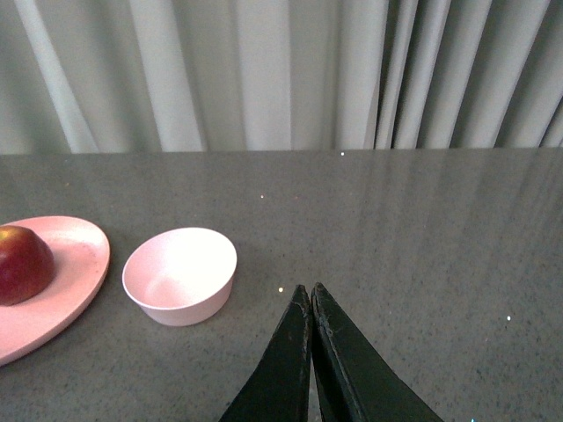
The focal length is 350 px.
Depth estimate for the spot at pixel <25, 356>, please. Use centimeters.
Approximately 33.7 centimeters.

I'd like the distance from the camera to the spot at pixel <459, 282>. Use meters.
It's 0.411 meters away.

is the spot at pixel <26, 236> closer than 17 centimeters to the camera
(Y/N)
N

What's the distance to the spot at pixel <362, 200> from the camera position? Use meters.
The camera is 0.567 meters from the spot at pixel <362, 200>.

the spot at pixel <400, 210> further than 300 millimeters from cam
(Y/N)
Y

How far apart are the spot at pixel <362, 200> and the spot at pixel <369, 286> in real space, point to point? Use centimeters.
approx 19.4 centimeters

